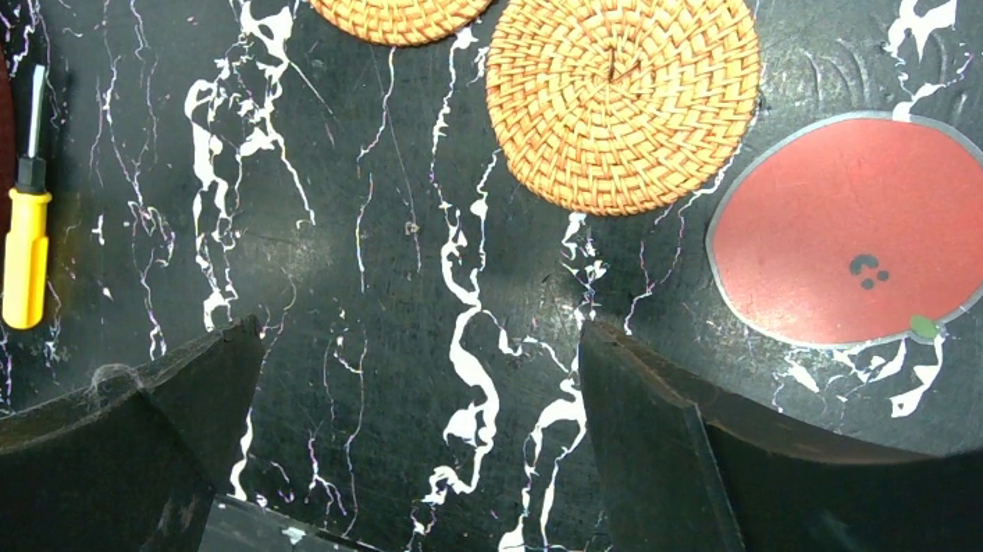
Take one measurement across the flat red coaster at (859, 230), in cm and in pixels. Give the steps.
Physical size ≈ 8.0 cm
Opposite edges: (823, 119), (892, 340)
Size in the image = √((892 − 823)² + (340 − 119)²) = 232 px
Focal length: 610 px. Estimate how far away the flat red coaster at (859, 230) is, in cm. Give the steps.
Depth = focal length × physical size ÷ size in the image = 610 × 8.0 ÷ 232 = 21.0 cm
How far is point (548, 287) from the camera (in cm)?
24.7
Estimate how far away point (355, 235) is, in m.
0.273
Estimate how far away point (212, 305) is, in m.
0.308
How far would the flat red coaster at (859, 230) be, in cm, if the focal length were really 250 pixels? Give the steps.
Depth = focal length × physical size ÷ size in the image = 250 × 8.0 ÷ 232 = 8.6 cm
